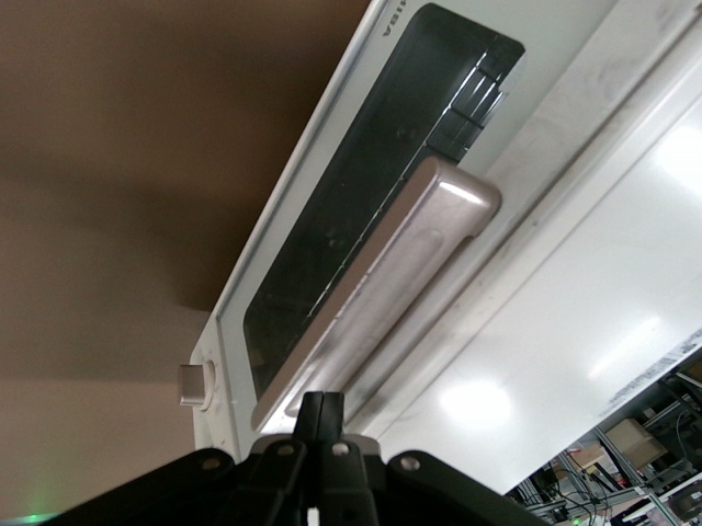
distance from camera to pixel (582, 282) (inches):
5.7
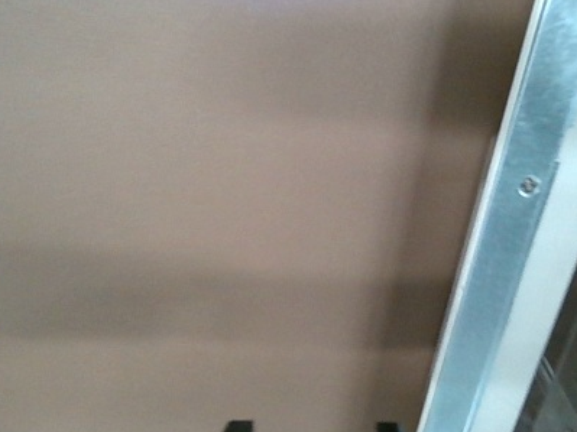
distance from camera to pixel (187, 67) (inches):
7.8
